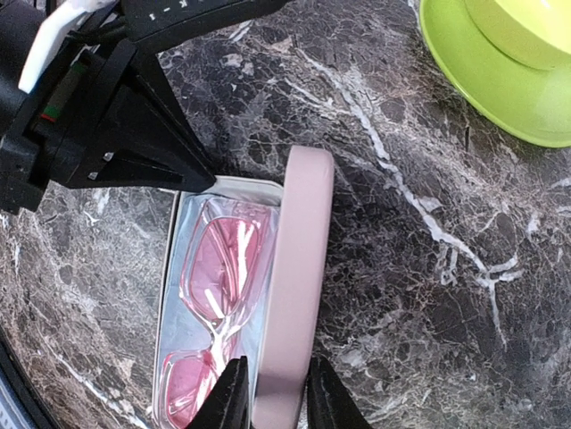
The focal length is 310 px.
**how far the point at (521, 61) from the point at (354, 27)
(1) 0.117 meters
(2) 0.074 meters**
(1)

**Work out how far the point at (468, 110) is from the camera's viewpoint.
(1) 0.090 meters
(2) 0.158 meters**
(2)

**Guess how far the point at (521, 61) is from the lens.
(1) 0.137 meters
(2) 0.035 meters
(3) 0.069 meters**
(1)

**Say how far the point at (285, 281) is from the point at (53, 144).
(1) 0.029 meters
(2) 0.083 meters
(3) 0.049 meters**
(2)

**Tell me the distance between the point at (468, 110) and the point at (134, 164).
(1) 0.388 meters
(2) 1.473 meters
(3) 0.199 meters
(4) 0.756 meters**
(3)

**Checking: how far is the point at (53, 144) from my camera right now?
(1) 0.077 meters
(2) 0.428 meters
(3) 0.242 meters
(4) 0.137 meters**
(1)

